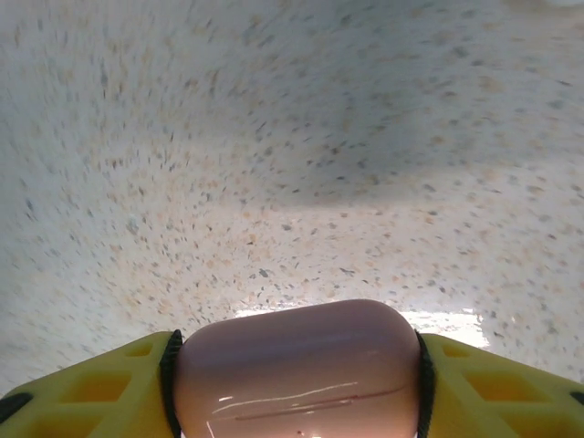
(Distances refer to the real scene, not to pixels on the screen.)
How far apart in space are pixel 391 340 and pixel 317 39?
0.12 m

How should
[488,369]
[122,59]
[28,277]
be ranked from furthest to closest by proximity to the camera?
[28,277] → [122,59] → [488,369]

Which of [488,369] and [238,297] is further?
[238,297]

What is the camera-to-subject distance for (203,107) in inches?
6.25

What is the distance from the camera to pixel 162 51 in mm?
156

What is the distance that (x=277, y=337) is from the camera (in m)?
0.08

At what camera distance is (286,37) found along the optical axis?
0.14m

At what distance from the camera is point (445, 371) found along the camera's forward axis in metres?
0.07

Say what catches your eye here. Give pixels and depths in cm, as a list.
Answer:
- pink case (297, 365): 7.7 cm

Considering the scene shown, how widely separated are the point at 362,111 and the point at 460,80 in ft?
0.12

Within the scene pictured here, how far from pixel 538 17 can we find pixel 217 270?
0.545 feet

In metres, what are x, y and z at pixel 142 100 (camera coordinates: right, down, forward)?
(-0.070, -0.056, 0.164)

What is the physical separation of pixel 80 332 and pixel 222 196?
5.07 inches

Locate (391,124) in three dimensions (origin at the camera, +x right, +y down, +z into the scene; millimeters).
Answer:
(40, -40, 144)

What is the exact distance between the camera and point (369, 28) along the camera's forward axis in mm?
137

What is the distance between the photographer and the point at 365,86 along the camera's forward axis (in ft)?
0.47

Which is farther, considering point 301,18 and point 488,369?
point 301,18

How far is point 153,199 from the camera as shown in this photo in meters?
0.18
